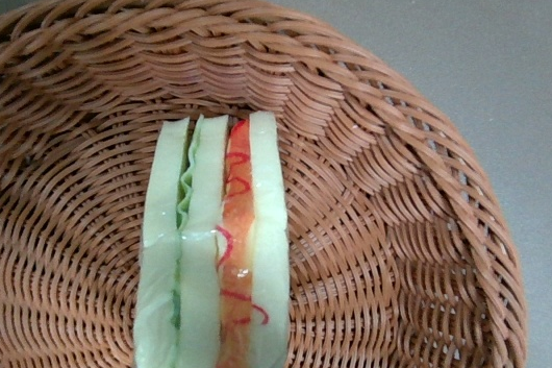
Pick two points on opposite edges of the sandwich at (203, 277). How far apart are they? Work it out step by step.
True size: about 4.7 cm
Endpoints: (140, 277), (289, 277)
Size in the image = 289 - 140 = 149 px
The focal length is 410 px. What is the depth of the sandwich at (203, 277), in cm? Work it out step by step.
Depth = focal length * true size / size in the image = 410 * 4.7 / 149 = 12.9 cm
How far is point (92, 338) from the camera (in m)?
0.209
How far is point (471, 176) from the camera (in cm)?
14.7
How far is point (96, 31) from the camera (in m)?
0.142
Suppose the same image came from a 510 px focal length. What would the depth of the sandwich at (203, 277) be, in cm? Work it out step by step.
Depth = focal length * true size / size in the image = 510 * 4.7 / 149 = 16.1 cm
